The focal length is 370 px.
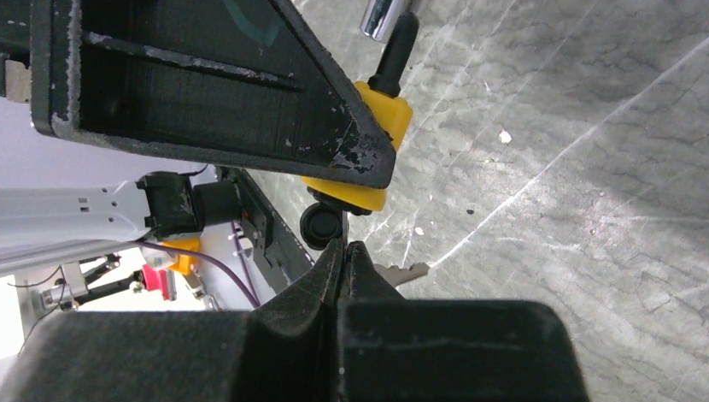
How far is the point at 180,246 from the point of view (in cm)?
87.2

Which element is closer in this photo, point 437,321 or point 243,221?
point 437,321

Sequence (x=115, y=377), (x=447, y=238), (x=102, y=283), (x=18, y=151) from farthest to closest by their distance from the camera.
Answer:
(x=102, y=283) > (x=18, y=151) > (x=447, y=238) > (x=115, y=377)

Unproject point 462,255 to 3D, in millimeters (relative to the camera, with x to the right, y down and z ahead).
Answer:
(70, 35, 238)

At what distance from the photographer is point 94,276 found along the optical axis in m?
1.347

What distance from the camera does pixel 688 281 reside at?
144 mm

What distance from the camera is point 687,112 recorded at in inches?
5.32

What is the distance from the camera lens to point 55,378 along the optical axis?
1.20 inches

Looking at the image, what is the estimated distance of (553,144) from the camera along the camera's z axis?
0.585 ft

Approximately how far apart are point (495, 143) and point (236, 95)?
15.2 centimetres

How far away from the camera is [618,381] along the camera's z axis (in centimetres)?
17.1

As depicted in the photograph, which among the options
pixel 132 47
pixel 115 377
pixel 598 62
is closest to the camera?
pixel 115 377

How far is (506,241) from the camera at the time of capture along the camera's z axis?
0.209 metres

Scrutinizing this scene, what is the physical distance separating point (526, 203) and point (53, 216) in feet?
1.458

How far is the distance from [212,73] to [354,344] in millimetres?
87

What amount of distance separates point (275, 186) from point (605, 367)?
1.252 feet

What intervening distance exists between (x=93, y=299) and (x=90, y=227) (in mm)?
1199

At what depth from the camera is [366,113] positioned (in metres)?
0.103

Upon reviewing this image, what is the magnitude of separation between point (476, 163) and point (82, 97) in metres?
0.189

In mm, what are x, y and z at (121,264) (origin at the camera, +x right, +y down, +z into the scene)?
(-864, 236, 1388)

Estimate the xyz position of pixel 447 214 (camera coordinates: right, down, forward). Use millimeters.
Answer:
(61, 9, 243)

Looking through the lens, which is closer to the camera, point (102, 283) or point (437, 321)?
point (437, 321)

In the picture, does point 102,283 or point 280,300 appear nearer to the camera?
point 280,300
